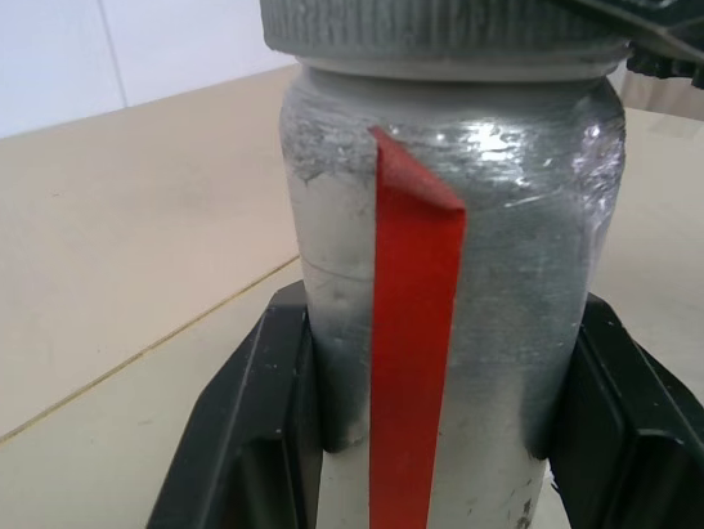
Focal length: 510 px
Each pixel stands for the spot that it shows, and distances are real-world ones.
how far pixel (380,371) from pixel (514,375)
17 mm
how far pixel (610,198) from pixel (350,384)
41 mm
how far pixel (209,424) from pixel (461,510)
42 mm
Find the distance between pixel (610,198) and the camera.
61 mm
